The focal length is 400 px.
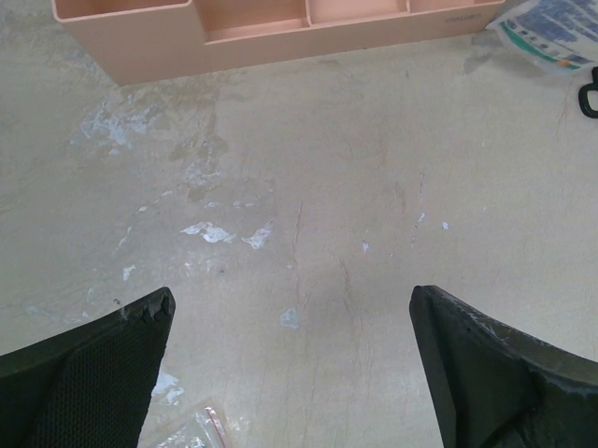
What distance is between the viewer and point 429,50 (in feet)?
1.152

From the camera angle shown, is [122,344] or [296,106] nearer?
[122,344]

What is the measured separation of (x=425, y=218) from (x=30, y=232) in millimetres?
318

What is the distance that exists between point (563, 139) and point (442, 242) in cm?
14.9

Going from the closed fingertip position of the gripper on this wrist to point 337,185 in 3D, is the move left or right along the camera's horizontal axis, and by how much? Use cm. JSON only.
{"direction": "right", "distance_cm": 3.2}

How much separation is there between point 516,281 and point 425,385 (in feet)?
0.384

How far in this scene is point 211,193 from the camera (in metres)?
0.332

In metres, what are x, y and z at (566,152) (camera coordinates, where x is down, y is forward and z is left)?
(-0.064, 0.345, -0.240)

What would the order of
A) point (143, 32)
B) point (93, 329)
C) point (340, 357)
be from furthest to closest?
point (340, 357)
point (143, 32)
point (93, 329)

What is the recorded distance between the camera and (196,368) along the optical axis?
0.317m

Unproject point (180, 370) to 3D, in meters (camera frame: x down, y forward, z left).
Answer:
(0.114, 0.316, 0.092)

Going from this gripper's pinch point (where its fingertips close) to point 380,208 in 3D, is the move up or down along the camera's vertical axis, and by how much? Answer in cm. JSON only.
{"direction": "up", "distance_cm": 3.9}

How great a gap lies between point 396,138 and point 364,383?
0.673ft

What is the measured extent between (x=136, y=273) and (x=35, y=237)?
0.083 meters

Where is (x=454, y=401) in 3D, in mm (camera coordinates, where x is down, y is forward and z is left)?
(54, 117, -47)

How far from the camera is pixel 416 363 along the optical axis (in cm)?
32.2

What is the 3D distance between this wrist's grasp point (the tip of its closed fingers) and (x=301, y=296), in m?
0.180

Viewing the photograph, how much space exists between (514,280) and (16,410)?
0.349 meters

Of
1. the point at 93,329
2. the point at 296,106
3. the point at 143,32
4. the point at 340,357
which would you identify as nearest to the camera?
the point at 93,329

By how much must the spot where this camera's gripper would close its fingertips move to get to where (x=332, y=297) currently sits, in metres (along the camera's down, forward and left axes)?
(0.033, 0.178, -0.027)

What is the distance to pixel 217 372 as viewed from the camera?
1.039 feet

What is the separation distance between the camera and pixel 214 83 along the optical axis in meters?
0.342

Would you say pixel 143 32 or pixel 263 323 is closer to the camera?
pixel 143 32

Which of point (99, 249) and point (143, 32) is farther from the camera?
point (99, 249)

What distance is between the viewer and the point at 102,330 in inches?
4.07

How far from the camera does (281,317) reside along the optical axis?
32.3 centimetres

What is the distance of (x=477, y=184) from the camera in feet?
1.114
